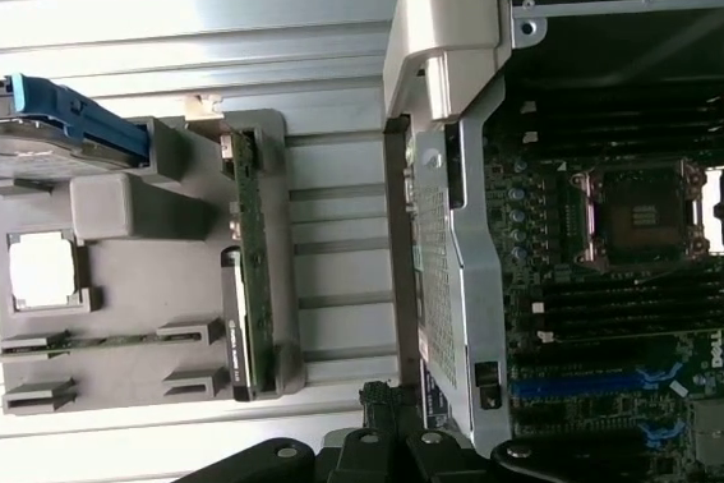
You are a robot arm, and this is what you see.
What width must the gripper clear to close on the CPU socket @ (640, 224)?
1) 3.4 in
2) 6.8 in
1

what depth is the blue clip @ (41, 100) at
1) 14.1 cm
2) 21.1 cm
2

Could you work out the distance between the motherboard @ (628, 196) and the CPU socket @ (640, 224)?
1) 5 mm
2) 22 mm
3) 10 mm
2

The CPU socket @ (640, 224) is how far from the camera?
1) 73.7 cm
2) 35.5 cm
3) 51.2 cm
2

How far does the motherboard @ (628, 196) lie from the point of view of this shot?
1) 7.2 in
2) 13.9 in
2

